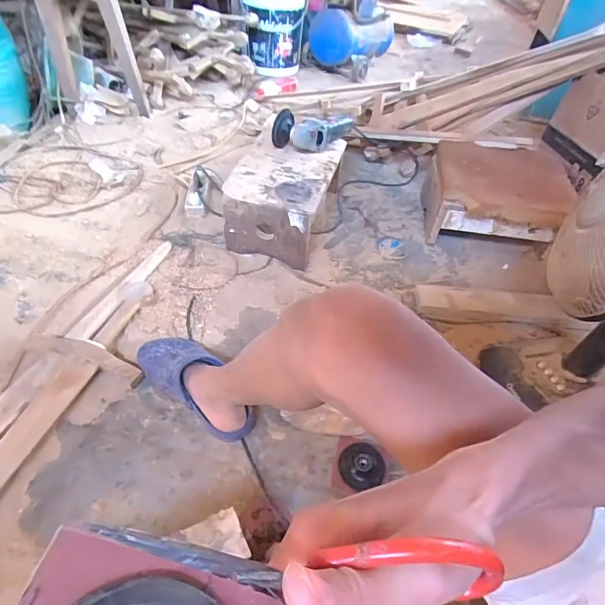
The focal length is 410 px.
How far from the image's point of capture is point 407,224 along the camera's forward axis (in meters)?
1.260

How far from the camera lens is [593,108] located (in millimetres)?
1089

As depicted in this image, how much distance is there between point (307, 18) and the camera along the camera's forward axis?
6.909ft

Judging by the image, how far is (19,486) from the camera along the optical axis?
68.4cm

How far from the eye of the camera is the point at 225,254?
43.31 inches

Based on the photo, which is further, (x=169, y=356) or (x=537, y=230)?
(x=537, y=230)

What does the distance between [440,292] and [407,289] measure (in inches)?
3.22

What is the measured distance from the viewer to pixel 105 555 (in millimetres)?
147

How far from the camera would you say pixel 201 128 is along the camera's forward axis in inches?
60.64

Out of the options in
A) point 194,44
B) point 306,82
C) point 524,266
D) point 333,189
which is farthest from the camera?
point 306,82

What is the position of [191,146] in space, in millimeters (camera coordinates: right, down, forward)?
(-383, -537, 1431)

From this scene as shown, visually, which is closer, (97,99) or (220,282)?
(220,282)

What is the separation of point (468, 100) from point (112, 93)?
129.2cm

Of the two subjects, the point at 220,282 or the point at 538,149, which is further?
the point at 538,149

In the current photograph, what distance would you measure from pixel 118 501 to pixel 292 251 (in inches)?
25.50

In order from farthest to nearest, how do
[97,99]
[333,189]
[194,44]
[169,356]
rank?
[194,44], [97,99], [333,189], [169,356]

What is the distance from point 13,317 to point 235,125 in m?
1.068

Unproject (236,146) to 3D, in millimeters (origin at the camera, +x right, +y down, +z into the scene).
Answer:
(-234, -553, 1473)

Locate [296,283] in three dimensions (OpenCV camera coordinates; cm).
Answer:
(-1.6, -4.9, 105.8)

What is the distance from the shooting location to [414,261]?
45.27 inches

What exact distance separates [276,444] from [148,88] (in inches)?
58.22

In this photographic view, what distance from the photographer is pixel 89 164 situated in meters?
1.274

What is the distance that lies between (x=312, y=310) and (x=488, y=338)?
773 mm
